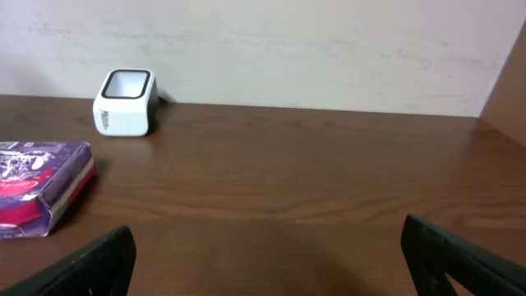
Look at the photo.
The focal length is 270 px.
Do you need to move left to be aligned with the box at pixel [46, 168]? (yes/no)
yes

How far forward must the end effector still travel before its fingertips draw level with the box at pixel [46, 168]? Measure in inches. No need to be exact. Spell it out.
seven inches

